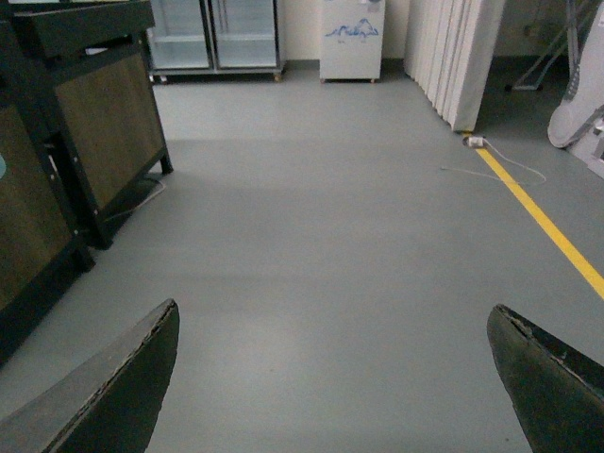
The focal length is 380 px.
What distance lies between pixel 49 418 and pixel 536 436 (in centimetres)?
9.6

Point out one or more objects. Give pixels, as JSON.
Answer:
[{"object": "cable", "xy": [476, 142]}, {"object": "dark cabinet", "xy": [86, 124]}, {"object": "white folding screen", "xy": [458, 57]}]

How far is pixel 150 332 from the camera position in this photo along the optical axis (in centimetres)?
8.2

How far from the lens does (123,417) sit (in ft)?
0.242

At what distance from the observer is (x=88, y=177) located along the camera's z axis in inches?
47.04

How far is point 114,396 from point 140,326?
17 mm

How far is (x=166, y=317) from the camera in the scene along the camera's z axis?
8.9 cm

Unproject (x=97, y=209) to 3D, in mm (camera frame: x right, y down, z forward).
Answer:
(-674, -70, 1230)

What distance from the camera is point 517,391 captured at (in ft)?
0.285

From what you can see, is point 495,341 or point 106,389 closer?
point 106,389

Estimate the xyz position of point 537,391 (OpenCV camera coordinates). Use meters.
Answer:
(0.051, 0.035, 0.081)

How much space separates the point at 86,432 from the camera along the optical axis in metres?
0.064

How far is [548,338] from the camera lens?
0.269ft

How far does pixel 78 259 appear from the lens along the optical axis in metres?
1.152
